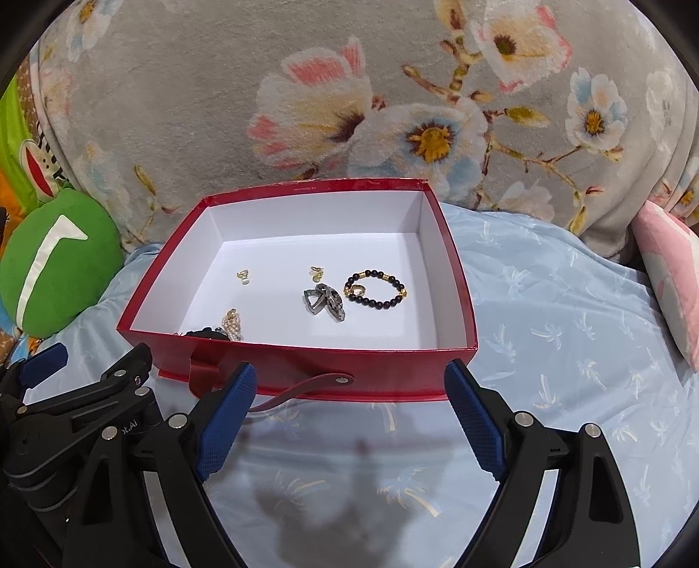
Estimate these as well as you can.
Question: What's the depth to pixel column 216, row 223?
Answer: That's 38.1 centimeters.

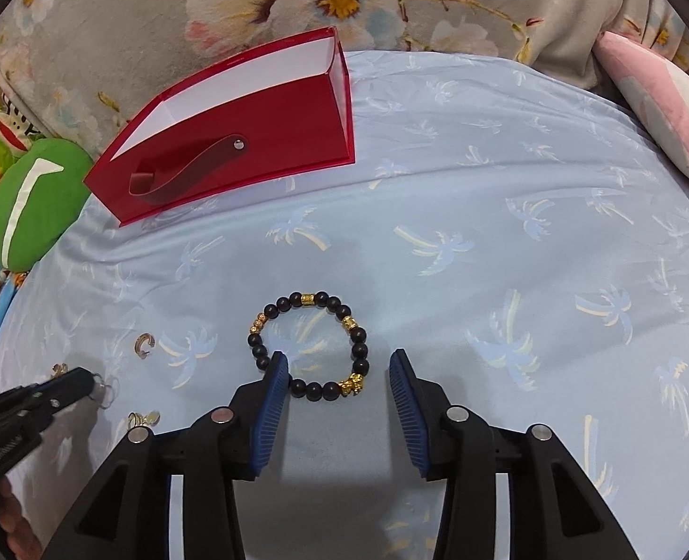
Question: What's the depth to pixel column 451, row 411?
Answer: That's 7.6 centimeters.

